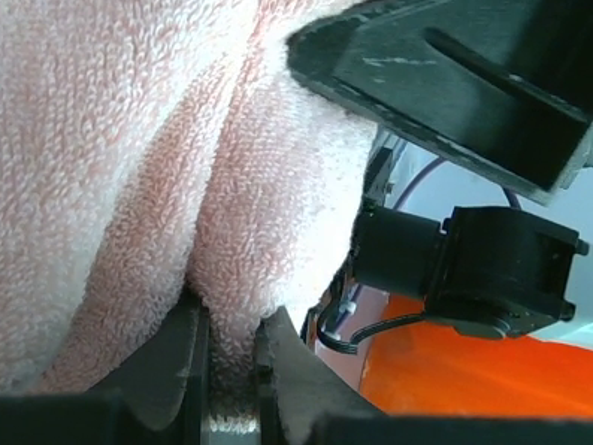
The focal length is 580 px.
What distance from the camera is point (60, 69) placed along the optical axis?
0.331 feet

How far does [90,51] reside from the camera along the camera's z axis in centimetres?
10.3

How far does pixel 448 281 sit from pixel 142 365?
339mm

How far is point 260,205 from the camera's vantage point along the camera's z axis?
0.436 ft

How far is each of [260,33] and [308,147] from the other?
1.11 inches

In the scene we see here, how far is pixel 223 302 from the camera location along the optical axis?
0.128m

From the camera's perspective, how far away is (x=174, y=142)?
0.122m

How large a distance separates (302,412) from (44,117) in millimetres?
68

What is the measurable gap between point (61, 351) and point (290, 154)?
67mm

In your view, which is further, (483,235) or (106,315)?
(483,235)

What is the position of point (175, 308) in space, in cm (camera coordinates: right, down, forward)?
(-2.6, 1.8, 12.3)

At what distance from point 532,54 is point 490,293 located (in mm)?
255

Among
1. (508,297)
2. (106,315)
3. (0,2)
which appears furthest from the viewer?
(508,297)

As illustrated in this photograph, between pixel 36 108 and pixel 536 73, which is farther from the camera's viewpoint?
pixel 536 73

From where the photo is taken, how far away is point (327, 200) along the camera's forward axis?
14.1cm

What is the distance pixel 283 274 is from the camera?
132 millimetres

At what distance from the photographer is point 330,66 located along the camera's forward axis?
0.453 ft

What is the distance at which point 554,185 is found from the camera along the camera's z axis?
16.2cm

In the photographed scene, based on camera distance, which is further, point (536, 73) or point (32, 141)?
point (536, 73)

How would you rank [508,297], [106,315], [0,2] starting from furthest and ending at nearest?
[508,297] > [106,315] > [0,2]

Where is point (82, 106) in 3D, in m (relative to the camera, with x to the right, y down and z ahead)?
(-0.039, -0.021, 0.104)

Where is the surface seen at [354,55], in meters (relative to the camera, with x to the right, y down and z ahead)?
(0.013, -0.039, 0.140)
